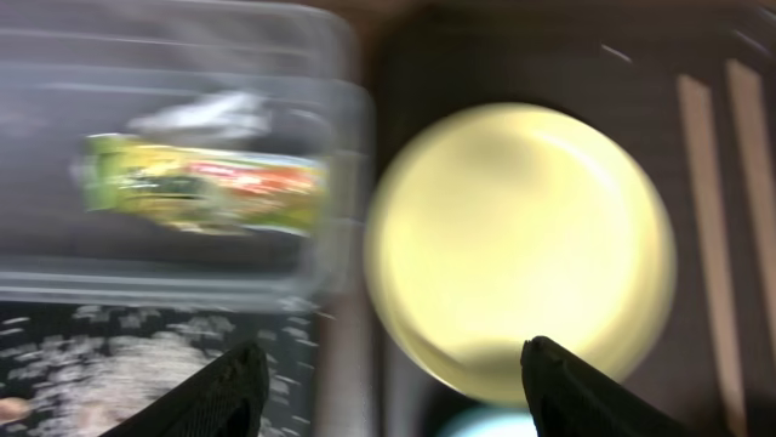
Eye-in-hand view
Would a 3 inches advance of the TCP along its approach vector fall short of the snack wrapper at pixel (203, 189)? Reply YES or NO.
YES
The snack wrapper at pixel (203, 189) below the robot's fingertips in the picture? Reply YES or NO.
NO.
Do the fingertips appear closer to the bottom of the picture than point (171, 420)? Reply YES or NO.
NO.
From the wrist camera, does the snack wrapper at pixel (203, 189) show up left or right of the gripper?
To bring the tool in line with the snack wrapper at pixel (203, 189), nudge it left.
